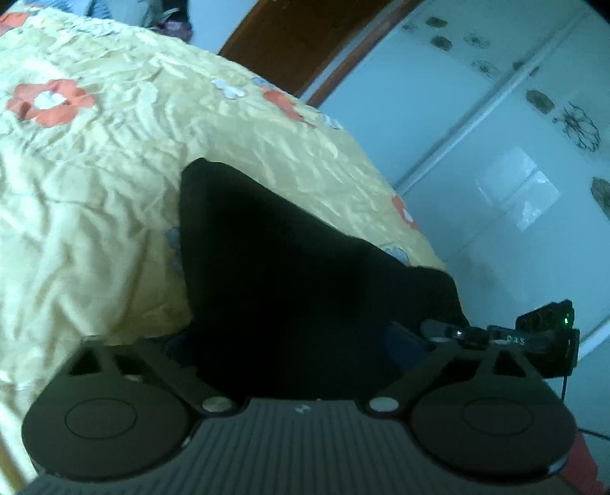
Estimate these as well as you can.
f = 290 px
I need to know: is the spot at x=432, y=184 nearer the camera than the bedspread at x=95, y=197 is? (Y/N) -> N
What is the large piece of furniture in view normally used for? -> sleeping on
Farther one, the spot at x=164, y=367 or the spot at x=222, y=256? -> the spot at x=222, y=256
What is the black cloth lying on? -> the bed
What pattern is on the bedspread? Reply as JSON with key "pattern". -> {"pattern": "floral"}
